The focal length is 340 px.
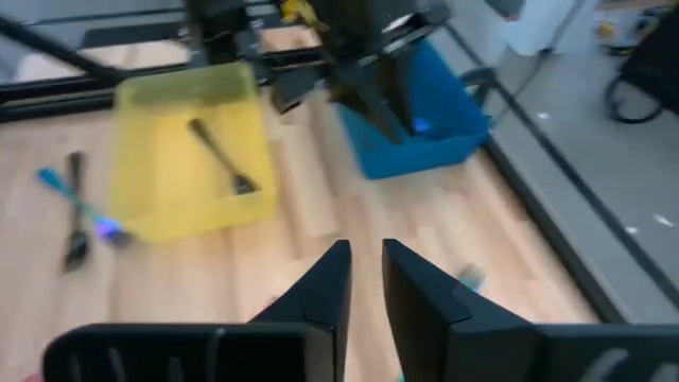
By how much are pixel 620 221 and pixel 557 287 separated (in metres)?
1.44

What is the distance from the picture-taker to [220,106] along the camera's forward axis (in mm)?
567

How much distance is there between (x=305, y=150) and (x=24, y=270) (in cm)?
37.0

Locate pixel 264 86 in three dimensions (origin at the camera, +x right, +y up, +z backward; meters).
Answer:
(-0.123, 0.182, -0.588)

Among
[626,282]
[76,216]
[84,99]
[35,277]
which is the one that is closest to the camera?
[35,277]

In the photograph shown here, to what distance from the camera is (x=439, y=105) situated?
0.58m

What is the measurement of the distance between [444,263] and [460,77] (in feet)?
1.05

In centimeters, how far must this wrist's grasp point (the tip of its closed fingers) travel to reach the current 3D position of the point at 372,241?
32.9

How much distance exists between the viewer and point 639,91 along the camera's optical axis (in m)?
1.95

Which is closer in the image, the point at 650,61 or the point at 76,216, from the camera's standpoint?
the point at 76,216

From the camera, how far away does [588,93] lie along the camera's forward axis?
6.495 feet

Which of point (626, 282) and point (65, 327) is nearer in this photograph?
point (65, 327)

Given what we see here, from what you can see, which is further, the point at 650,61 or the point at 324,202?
the point at 650,61

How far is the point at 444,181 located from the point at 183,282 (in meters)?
0.36

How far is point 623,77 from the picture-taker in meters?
1.93

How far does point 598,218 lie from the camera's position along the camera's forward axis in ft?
4.86

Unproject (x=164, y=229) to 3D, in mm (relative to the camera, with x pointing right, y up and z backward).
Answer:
(-200, -43, -400)

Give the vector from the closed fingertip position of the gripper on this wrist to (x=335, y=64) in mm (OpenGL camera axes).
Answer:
(-11, 127, -181)

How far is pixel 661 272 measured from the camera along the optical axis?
4.404 ft

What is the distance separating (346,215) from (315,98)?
0.24m

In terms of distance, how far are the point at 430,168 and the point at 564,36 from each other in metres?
2.32

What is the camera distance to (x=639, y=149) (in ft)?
5.69

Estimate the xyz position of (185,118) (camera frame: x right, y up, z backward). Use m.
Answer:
(-0.242, 0.119, -0.548)

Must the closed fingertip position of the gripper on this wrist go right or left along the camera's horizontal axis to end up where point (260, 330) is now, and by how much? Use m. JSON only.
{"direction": "left", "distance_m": 0.018}

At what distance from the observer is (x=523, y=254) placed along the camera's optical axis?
1.413 ft

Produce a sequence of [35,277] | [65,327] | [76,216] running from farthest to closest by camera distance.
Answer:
[76,216] > [35,277] > [65,327]

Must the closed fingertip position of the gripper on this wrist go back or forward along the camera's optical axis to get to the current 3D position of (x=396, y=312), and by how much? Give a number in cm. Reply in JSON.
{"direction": "back", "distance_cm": 2.1}
